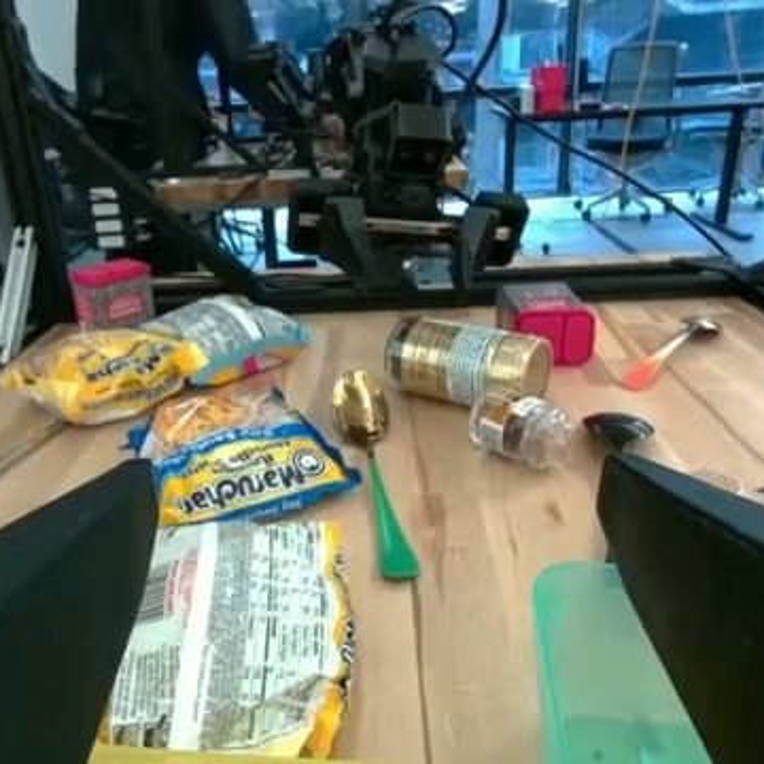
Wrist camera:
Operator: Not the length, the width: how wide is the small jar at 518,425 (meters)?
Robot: Something like 0.039m.
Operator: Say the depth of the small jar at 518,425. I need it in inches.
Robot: It's about 16.6in away.
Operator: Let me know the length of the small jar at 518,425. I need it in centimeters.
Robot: Best guess, 6.3cm.
